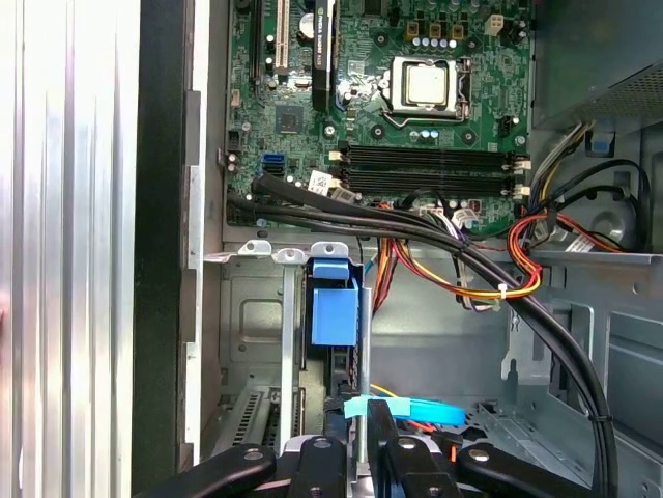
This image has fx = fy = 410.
### Quick one: depth of pixel (404, 31) in cm? Format: JSON
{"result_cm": 32.9}

### Which is further into the scene, pixel (399, 254) or pixel (101, 342)? Format: JSON
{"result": "pixel (101, 342)"}

### Please tell me the depth of pixel (547, 214) as seen from the camera. Report lengths in cm. Format: JSON
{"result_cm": 30.2}

### Estimate how far from the lens pixel (120, 155) is. Report lengths in cm. Format: JSON
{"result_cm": 33.9}

### Estimate how far from the lens pixel (225, 410) is. Report lengths in cm. Format: JSON
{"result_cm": 32.8}

### What is the Euclidean distance between pixel (404, 31) and pixel (225, 410) in cm? Format: JSON
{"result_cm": 33.8}

### Report the point-to-point distance between pixel (643, 114) and pixel (101, 342). Report lengths in cm. Format: JSON
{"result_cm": 46.6}

